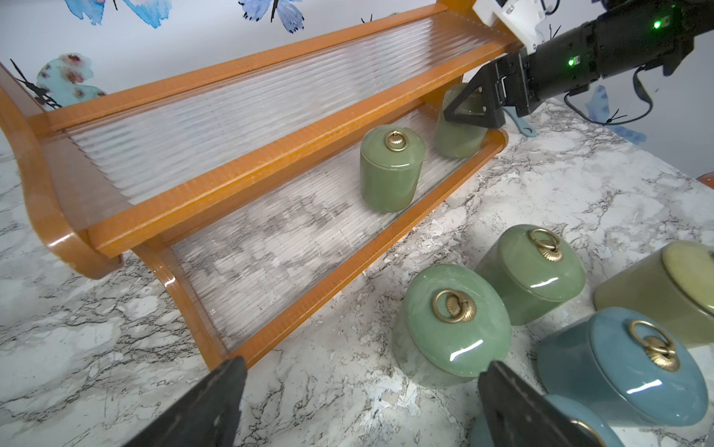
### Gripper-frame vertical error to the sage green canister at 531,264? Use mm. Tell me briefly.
Go 39 millimeters down.

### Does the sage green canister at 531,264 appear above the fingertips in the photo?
Yes.

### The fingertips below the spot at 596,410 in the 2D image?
No.

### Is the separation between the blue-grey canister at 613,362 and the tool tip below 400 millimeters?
yes

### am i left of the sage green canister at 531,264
yes

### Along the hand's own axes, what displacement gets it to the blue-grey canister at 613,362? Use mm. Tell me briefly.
Shift 184 millimeters right, 75 millimeters down and 58 millimeters forward.

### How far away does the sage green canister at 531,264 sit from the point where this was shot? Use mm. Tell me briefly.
Looks like 221 millimeters.

